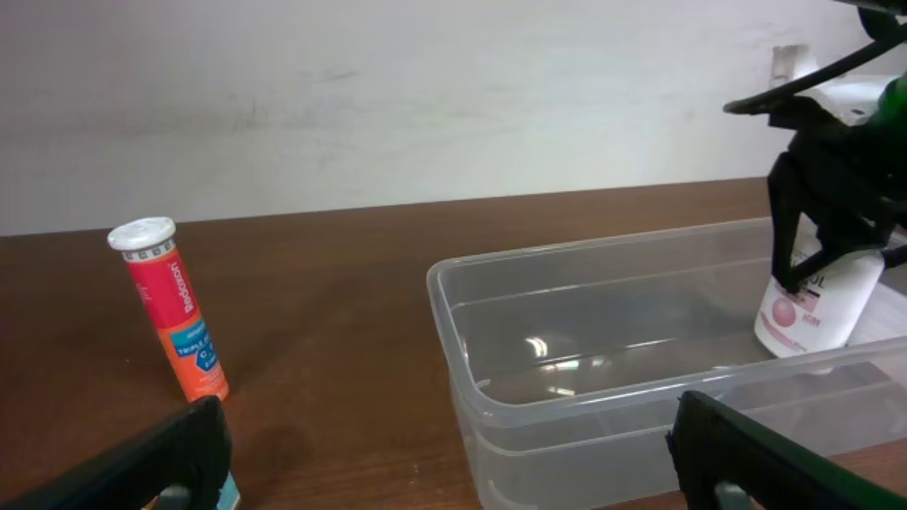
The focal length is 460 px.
<question>Rotate the picture 90 degrees clockwise: which edge, top or bottom, is the small bottle at 143,238 now closer to?</question>
<answer>Top</answer>
<question>With sorted(objs, key=lambda o: -o.x), would the small bottle at 143,238 appear before or after a detection at the image's centre column?</question>
<answer>After</answer>
